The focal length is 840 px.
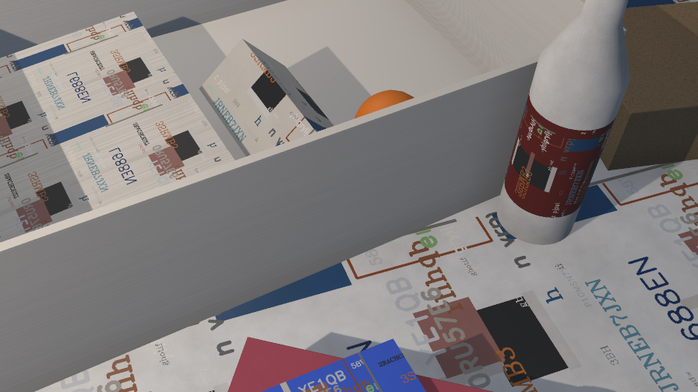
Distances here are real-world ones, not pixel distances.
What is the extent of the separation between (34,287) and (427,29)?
60.6 centimetres

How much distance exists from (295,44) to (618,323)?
19.23 inches

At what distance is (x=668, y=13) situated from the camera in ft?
3.107

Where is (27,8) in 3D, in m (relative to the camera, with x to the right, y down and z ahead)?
(-0.337, -0.197, 0.880)

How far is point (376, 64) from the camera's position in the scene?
3.208 feet

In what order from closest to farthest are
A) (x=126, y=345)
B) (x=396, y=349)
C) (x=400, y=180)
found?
(x=396, y=349), (x=126, y=345), (x=400, y=180)

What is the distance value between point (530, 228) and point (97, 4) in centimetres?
52.3

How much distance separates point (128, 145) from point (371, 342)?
28.4 centimetres

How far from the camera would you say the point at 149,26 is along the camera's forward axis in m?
0.974

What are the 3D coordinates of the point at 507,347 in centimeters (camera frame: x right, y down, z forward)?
(13.7, 13.1, 72.6)

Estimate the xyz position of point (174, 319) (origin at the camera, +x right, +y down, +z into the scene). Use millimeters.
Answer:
(-146, 103, 703)

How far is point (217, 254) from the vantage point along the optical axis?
2.212 feet

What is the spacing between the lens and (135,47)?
0.858 metres

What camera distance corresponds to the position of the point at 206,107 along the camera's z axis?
0.909 metres

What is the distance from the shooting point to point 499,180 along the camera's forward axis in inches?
32.63

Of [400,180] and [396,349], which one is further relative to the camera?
[400,180]

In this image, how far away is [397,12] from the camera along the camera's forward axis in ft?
3.450

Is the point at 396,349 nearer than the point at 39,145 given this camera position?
Yes

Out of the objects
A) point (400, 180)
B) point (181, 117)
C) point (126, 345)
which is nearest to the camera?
point (126, 345)

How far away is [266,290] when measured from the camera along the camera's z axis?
0.745m

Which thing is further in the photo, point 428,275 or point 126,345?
point 428,275

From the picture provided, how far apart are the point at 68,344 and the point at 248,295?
15.6cm

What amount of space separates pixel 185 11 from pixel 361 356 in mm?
540
